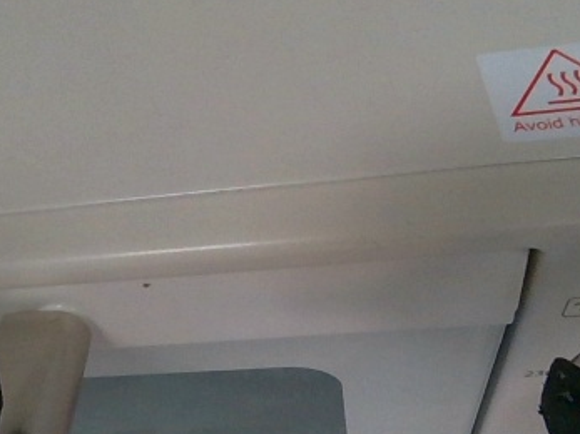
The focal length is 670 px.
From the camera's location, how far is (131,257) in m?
0.11

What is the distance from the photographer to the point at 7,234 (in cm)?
11.5

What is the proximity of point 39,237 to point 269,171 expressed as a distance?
0.140 feet

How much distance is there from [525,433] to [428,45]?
0.10 meters

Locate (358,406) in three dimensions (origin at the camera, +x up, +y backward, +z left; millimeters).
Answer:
(-47, -167, -17)

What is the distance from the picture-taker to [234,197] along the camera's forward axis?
0.12 meters

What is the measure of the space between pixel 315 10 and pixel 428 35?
0.03 m

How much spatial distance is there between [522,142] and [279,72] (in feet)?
0.15

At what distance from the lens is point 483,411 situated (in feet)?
0.55

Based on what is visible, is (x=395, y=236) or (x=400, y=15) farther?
(x=400, y=15)

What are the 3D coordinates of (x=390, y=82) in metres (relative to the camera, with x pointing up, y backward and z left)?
(0.025, -0.130, -0.019)

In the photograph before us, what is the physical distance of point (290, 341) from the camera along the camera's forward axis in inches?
5.34

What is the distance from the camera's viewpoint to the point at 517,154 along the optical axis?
0.379 feet

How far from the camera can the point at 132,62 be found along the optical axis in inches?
5.58

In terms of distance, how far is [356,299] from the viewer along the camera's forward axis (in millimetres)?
121

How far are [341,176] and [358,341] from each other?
0.126ft

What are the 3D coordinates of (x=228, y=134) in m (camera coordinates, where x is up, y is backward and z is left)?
(0.016, -0.125, 0.012)

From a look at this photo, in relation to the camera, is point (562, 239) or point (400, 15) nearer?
point (562, 239)

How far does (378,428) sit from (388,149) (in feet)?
0.29

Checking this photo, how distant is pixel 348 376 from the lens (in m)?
0.15

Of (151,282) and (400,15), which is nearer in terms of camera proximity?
(151,282)
